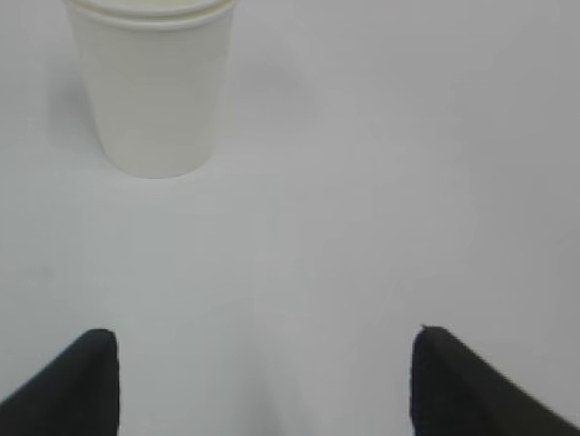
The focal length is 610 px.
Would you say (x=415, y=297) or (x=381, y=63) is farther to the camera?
(x=381, y=63)

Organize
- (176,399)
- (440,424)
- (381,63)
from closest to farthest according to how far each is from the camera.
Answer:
(440,424), (176,399), (381,63)

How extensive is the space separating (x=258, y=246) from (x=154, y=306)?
51 millimetres

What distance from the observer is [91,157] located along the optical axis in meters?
0.278

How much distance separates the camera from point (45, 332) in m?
0.210

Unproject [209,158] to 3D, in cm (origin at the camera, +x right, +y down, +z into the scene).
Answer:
(-3.8, -2.8, 28.7)

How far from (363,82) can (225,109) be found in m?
0.084

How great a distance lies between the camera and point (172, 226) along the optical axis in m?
0.254

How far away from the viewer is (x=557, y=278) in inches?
10.12

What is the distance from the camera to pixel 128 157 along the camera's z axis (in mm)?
266

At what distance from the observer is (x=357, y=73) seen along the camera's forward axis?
1.161 ft

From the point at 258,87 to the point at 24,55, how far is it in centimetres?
13.0

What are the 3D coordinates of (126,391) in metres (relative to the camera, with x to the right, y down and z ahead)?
(-0.054, 0.057, 0.198)

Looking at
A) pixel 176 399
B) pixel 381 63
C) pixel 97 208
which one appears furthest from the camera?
pixel 381 63

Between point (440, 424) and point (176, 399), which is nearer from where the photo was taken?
point (440, 424)

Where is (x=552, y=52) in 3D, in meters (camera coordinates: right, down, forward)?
(0.163, -0.103, 0.395)

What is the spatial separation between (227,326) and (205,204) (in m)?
0.065

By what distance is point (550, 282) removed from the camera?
256 millimetres

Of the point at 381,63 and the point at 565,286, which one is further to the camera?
the point at 381,63

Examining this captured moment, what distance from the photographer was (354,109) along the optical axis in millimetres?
328

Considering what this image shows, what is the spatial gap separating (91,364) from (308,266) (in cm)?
15.1

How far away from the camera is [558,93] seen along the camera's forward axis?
36.0 cm

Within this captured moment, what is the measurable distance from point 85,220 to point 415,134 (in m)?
0.170
